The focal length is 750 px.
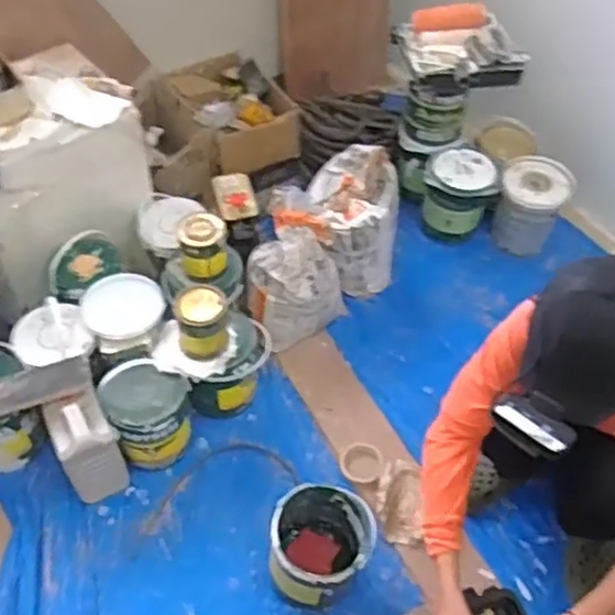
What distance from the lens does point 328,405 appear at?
5.655 feet

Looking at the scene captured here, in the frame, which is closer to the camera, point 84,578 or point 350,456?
point 84,578

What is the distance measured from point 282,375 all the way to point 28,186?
2.361 ft

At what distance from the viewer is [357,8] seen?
2228 millimetres

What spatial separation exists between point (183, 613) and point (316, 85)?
1.575m

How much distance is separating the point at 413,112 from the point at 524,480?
96.8cm

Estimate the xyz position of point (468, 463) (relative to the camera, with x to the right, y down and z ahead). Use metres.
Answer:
(0.262, 0.255, 1.232)

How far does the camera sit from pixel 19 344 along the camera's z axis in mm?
1519

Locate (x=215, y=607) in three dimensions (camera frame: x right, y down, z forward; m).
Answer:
(-0.180, 0.584, 1.467)

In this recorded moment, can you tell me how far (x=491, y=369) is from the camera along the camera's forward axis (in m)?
1.235

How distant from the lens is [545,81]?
2356 mm

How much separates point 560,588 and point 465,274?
0.825 meters

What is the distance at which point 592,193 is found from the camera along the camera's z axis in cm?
241.4

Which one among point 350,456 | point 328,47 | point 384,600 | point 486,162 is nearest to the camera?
point 384,600

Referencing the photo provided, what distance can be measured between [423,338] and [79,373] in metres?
0.844

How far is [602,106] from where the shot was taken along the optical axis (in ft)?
7.310

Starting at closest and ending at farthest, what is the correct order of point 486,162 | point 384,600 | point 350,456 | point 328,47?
point 384,600 → point 350,456 → point 486,162 → point 328,47

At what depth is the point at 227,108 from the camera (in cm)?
201.9

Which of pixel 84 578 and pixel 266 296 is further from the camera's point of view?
pixel 266 296

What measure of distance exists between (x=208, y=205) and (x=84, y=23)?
560mm

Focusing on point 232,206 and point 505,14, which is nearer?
point 232,206

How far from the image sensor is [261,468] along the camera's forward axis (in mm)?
1649

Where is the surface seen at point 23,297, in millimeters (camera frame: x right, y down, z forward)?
(-657, -23, 1719)
